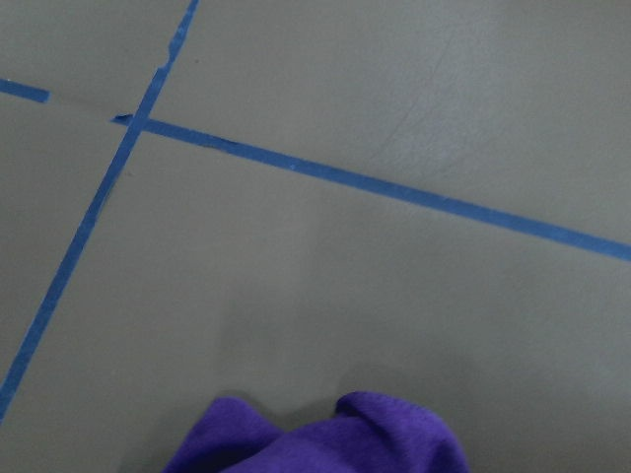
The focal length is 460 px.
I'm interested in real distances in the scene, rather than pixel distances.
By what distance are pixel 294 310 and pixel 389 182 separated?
0.10 m

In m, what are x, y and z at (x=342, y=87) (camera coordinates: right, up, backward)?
(0.017, 0.099, -0.305)

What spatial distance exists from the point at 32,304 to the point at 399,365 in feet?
0.72

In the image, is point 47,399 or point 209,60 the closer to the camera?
point 47,399

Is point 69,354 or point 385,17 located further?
point 385,17

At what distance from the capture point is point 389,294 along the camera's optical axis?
262 mm

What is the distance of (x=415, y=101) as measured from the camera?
30.1 centimetres

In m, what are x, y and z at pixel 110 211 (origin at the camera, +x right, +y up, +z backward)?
(-0.130, 0.015, -0.289)

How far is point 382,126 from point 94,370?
22.8 centimetres

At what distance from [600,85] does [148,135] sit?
0.30 m

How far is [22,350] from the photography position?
0.27 metres

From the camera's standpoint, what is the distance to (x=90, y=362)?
10.30 inches

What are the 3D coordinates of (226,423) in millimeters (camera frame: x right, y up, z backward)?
(-48, -100, -242)

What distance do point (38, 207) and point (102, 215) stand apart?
0.142ft

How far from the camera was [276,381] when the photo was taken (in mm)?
251

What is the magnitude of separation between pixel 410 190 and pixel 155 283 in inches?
6.48

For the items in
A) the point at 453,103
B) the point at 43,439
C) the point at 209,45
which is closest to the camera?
the point at 43,439

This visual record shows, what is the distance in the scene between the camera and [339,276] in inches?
10.43

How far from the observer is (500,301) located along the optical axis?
25.9 cm

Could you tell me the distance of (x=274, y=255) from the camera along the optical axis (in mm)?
270

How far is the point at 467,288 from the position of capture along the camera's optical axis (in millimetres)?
262

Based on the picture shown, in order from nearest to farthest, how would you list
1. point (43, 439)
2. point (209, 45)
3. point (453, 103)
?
point (43, 439) → point (453, 103) → point (209, 45)

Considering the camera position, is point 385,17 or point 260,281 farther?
point 385,17
